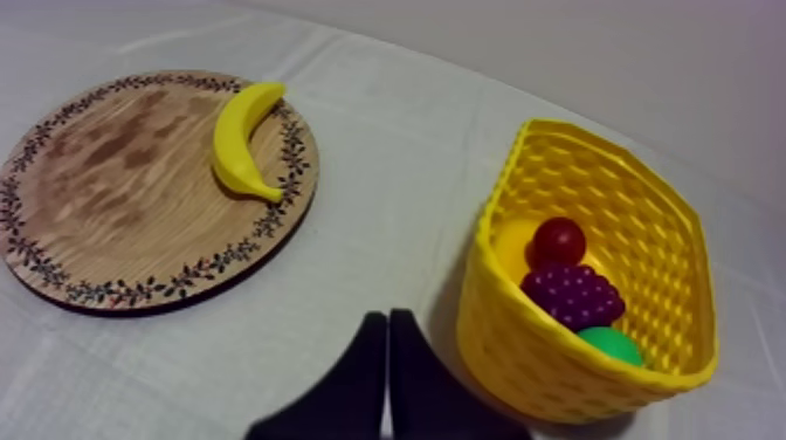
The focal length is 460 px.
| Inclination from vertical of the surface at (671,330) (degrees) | 17 |
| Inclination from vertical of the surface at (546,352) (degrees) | 7 |
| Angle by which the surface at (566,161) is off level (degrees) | 85 |
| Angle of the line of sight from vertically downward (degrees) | 45 |
